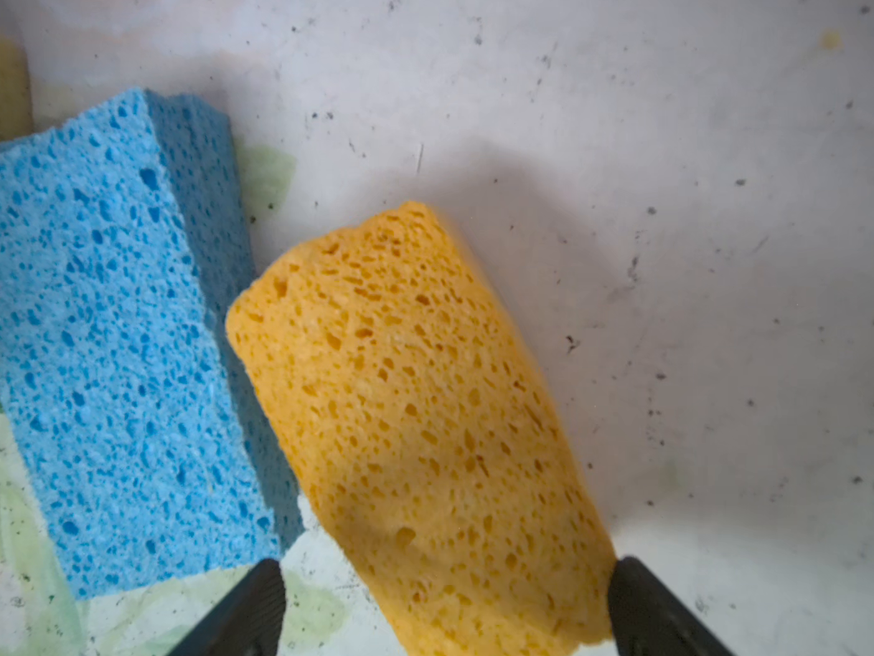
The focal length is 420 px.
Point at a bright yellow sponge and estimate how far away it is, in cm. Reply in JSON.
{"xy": [373, 334], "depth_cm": 9.8}
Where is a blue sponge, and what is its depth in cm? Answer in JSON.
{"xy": [95, 233], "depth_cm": 11.2}
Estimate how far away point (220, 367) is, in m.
0.109
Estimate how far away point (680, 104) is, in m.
0.113
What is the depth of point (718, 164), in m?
0.113
